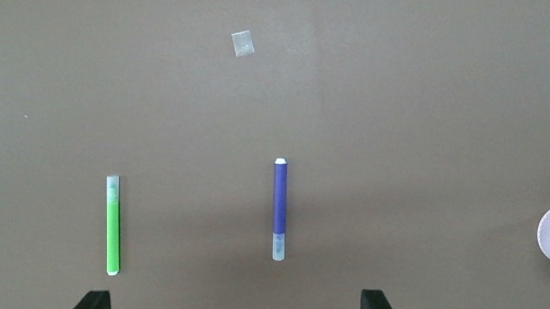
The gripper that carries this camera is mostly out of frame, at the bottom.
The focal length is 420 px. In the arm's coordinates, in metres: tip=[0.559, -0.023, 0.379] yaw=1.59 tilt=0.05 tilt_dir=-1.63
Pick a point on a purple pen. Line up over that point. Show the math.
Purple pen: at (279, 165)
Going straight down, the gripper lands at: (270, 163)
Gap right in the image ≈ 0.013 m
Gap up in the image ≈ -0.002 m
Image right, in the arm's axes = (cos(yaw), sin(yaw)) = (cos(1.59), sin(1.59)) = (-0.019, 1.000)
Image up, in the arm's axes = (-sin(yaw), cos(yaw)) = (-1.000, -0.019)
Move = gap right * image right + gap up * image up = 0.013 * (-0.019, 1.000) + (-0.002) * (-1.000, -0.019) = (0.002, 0.013) m
Target = tip + move = (0.559, -0.023) + (0.002, 0.013) = (0.561, -0.010) m
Distance to move = sqrt(0.002^2 + 0.013^2) = 0.013 m
Lined up to begin with (within 0.02 m)? 0.013 < 0.02, so yes
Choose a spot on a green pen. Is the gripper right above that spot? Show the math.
Green pen: at (112, 179)
Going straight down, the gripper lands at: (270, 163)
Gap right in the image ≈ -0.206 m
Gap up in the image ≈ -0.018 m
Image right, in the arm's axes = (cos(yaw), sin(yaw)) = (cos(1.59), sin(1.59)) = (-0.019, 1.000)
Image up, in the arm's axes = (-sin(yaw), cos(yaw)) = (-1.000, -0.019)
Move = gap right * image right + gap up * image up = -0.206 * (-0.019, 1.000) + (-0.018) * (-1.000, -0.019) = (0.022, -0.206) m
Target = tip + move = (0.559, -0.023) + (0.022, -0.206) = (0.581, -0.229) m
Distance to move = sqrt(0.022^2 + (-0.206)^2) = 0.207 m
Lined up (within 0.02 m)? 0.207 >= 0.02, so no
